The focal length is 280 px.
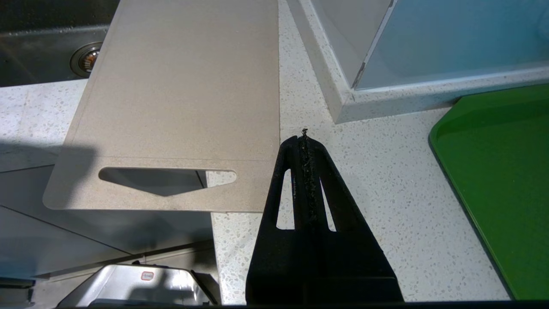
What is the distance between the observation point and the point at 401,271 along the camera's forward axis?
0.269m

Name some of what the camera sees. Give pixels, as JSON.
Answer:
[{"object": "green tray", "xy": [497, 180]}]
